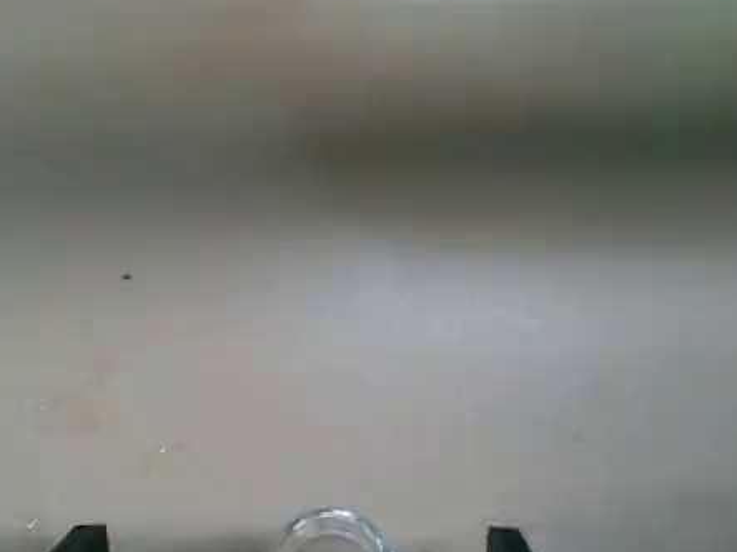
Operator: depth check: the point at [103, 138] vs the point at [190, 25], which is farther
Robot: point at [190, 25]
Operator: Tell me if the point at [310, 19] is beyond 20 centimetres from the camera. Return a boolean.
Robot: true
Operator: what's the real distance the point at [190, 25] to the point at [310, 19]
Use centimetres. Leave out the unit.
Robot: 6.9
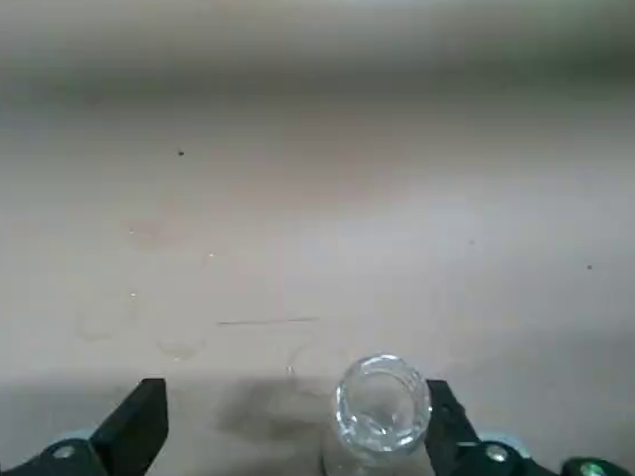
Operator: depth check: the point at [141, 99] vs the sample vial located at [379, 419], which is farther
Robot: point at [141, 99]
Operator: Tell me if the point at [259, 187] is beyond 10 centimetres from the camera. Return a boolean.
Robot: true
Operator: what's the real distance the point at [493, 265] to the sample vial located at [379, 419]
Use centimetres. Leave out the unit.
Robot: 12.0
